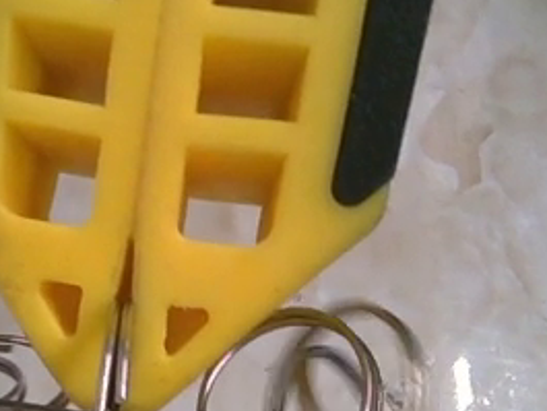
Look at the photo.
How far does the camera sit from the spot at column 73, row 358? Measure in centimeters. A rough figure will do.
around 9 centimeters

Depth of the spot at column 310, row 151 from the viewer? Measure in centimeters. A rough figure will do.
around 9 centimeters

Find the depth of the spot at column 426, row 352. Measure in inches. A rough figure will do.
around 11 inches

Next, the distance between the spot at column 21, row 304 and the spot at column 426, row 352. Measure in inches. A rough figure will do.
around 9 inches

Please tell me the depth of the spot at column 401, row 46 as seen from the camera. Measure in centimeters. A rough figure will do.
around 8 centimeters

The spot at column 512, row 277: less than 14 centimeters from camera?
no

